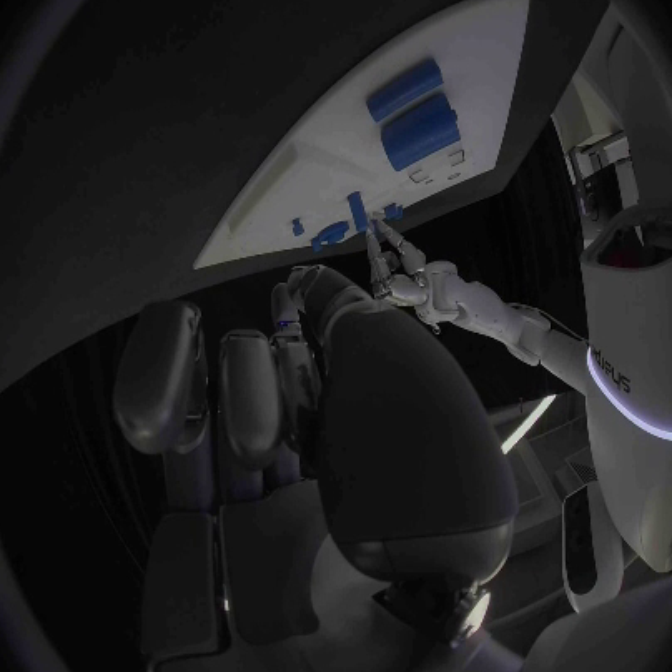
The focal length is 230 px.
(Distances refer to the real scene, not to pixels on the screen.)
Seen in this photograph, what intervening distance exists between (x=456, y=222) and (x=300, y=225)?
122.6cm

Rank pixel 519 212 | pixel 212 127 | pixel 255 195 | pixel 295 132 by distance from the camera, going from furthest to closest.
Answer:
pixel 519 212 → pixel 255 195 → pixel 295 132 → pixel 212 127

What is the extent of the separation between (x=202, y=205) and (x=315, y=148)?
0.099 m

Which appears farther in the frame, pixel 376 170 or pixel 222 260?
pixel 222 260

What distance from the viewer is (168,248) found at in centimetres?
18.4

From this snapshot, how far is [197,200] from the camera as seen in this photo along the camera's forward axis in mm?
144

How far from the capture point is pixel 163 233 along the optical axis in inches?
6.20

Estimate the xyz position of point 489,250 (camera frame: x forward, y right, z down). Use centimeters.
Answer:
(113.1, 92.2, -41.9)

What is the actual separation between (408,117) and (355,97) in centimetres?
4.7

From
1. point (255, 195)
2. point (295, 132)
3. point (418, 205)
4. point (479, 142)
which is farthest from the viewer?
point (418, 205)

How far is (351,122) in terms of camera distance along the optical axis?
129 mm

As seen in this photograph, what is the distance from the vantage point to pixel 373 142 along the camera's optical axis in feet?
0.536

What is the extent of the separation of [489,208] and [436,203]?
3.069ft

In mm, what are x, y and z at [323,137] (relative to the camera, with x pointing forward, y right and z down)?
(134, -8, -111)

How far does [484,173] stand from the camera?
34.7 centimetres

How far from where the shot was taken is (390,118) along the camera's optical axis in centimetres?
13.6

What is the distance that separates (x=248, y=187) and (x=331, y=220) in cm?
18.2

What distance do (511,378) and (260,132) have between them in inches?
72.79

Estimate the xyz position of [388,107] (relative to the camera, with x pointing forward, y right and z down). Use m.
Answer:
(0.104, 0.031, -0.107)

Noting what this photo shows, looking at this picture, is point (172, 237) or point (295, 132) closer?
point (295, 132)

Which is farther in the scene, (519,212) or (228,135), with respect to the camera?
(519,212)

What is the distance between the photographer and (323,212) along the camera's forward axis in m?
0.265

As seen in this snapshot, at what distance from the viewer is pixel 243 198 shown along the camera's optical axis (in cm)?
16.6
